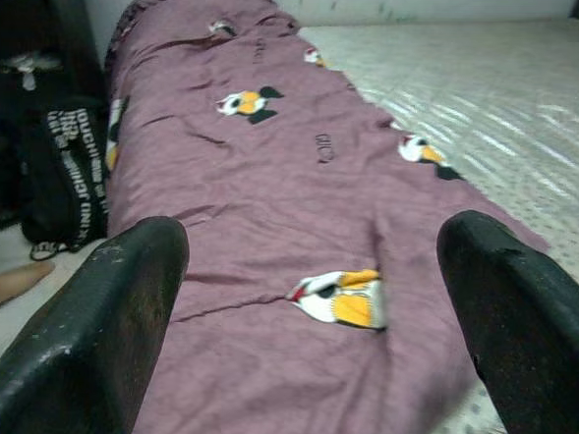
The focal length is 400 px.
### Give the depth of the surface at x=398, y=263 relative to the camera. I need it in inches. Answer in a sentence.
Along the camera's viewing axis, the surface at x=398, y=263 is 14.3 inches out.

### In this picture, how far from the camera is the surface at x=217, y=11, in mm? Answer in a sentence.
The surface at x=217, y=11 lies at roughly 1093 millimeters from the camera.

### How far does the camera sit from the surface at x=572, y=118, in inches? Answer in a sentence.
The z-distance from the camera to the surface at x=572, y=118 is 30.8 inches.

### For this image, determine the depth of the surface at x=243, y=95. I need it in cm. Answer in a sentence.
The camera is separated from the surface at x=243, y=95 by 76.2 centimeters.

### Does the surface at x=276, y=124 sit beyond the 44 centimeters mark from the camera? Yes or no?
Yes

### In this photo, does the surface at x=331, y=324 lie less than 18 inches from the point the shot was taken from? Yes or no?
Yes

